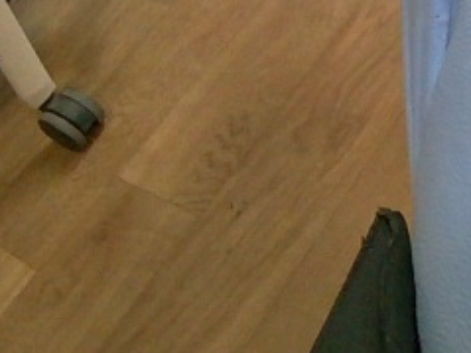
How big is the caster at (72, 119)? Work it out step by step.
True size ≈ 5.8 cm
Edges: (46, 102), (96, 135)
Size in the image = sqrt((96 - 46)^2 + (135 - 102)^2) = 60 px
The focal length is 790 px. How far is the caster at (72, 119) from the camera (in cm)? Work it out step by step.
Distance from the camera = focal length * true size / size in the image = 790 * 5.8 / 60 = 76.4 cm
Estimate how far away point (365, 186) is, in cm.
63.4
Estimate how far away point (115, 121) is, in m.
0.805
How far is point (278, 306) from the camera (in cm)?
59.2
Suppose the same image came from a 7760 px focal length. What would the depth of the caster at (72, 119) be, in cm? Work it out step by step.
Distance from the camera = focal length * true size / size in the image = 7760 * 5.8 / 60 = 750.1 cm
